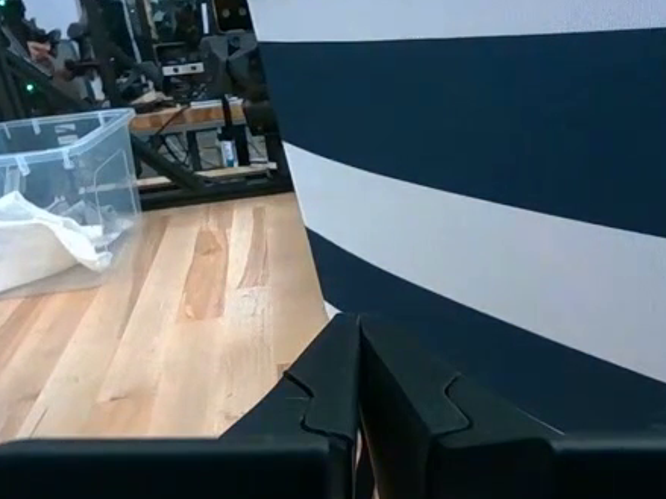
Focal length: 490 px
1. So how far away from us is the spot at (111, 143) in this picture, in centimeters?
About 54.6 cm from the camera.
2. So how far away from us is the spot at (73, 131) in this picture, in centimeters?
About 64.7 cm from the camera.
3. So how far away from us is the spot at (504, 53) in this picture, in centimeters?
About 16.4 cm from the camera.
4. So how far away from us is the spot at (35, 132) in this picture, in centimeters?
About 64.0 cm from the camera.
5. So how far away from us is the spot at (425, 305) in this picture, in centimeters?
About 24.0 cm from the camera.
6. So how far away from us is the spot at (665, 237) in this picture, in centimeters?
About 14.9 cm from the camera.
